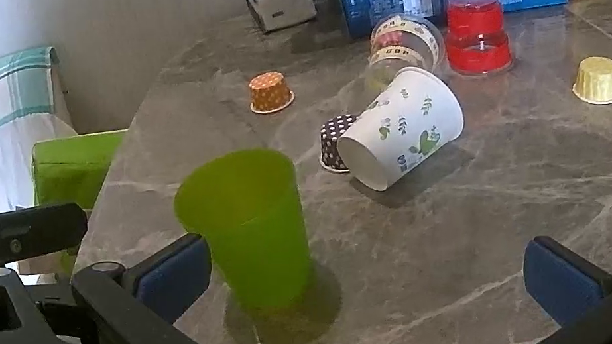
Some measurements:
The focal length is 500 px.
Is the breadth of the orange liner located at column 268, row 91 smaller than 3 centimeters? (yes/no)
No.
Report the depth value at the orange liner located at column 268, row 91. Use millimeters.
About 522 millimeters from the camera.
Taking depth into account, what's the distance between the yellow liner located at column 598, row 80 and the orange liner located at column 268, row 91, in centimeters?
Looks like 33.6 centimeters.
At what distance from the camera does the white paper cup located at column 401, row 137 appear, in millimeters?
Estimated at 365 millimeters.
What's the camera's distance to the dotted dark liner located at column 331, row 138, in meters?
Close to 0.410 meters.
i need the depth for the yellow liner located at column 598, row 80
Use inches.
I'd estimate 16.9 inches.
